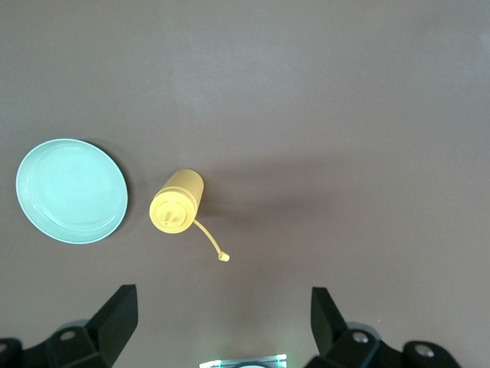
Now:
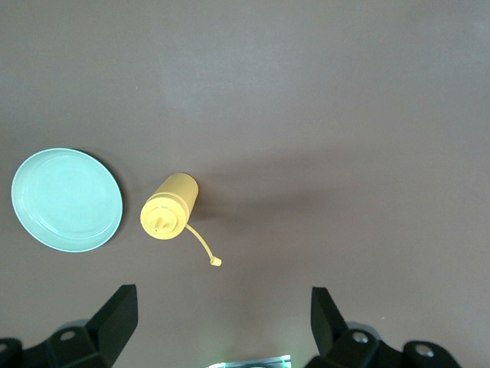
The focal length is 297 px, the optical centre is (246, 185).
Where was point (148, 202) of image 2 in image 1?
[157, 195]
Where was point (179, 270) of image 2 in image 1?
[181, 266]
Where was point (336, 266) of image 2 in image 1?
[336, 267]
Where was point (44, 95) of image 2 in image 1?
[54, 85]
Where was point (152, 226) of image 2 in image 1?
[162, 219]
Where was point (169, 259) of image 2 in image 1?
[171, 254]
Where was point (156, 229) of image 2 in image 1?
[166, 223]
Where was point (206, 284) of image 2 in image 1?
[207, 281]
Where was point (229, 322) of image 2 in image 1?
[227, 320]
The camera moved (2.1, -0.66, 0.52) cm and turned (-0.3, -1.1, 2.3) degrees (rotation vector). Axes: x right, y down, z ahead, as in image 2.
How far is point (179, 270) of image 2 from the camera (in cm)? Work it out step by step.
Same point in image 1: (181, 266)
Lens distortion: small
With the camera's turn undone = (181, 266) rotated by (0.3, 1.1, -2.3) degrees = (190, 266)
Disparity in x = 190 − 179 = 11 px
Pixels from centre = 190 − 246 = -56 px
Depth = (focal length × move right − pixels from centre × move ahead) / disparity = (297 × 2.1 − (-56) × 0.52) / 11 = (623.7 − (-29.12)) / 11 = 652.82 / 11 = 59.3 cm
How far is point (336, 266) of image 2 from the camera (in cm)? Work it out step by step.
Same point in image 1: (336, 267)
Lens distortion: small
With the camera's turn undone = (336, 267) rotated by (0.3, 1.1, -2.3) degrees = (345, 262)
Disparity in x = 345 − 336 = 9 px, too small to triangulate
Depth ≈ 61.3 cm
